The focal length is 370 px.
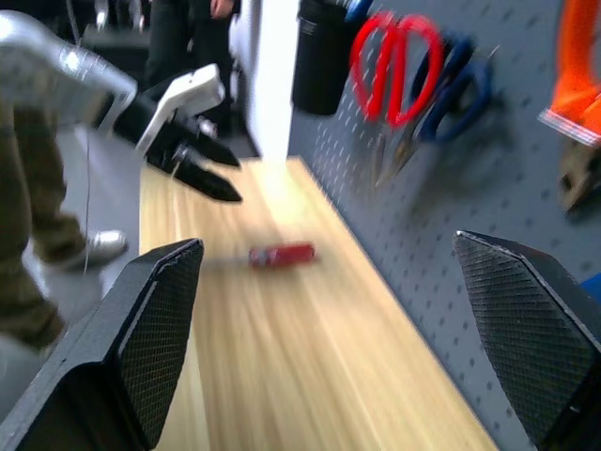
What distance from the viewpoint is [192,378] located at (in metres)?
0.335

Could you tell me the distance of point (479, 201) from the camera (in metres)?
0.308

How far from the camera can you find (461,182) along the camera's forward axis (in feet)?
1.066

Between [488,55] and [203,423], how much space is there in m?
0.367

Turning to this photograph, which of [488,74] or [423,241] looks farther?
[423,241]

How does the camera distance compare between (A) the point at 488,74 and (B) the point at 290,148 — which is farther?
(B) the point at 290,148

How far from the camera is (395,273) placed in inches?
17.90

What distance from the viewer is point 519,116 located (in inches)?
10.32

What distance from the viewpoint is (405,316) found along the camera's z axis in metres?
0.432

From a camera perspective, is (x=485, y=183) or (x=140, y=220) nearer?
(x=485, y=183)

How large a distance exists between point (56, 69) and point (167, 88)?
3.80 inches

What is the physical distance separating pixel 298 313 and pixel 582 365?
1.198 ft

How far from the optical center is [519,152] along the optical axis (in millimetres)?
266

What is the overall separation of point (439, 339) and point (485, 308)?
336 millimetres

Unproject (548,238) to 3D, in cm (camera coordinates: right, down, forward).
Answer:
(17.7, 0.9, 25.6)

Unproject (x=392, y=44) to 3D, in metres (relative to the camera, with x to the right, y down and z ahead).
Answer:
(0.078, -0.145, 0.297)

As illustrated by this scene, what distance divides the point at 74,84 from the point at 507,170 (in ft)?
1.227

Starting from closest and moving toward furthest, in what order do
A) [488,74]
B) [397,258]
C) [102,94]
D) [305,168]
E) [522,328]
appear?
[522,328], [488,74], [102,94], [397,258], [305,168]

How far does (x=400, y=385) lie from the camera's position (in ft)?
1.171

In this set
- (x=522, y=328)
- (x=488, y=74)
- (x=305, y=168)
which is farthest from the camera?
(x=305, y=168)

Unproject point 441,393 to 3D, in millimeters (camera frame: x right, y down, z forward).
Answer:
(141, 163, 356)

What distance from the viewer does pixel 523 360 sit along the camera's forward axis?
0.245ft

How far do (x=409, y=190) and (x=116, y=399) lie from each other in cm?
38.0
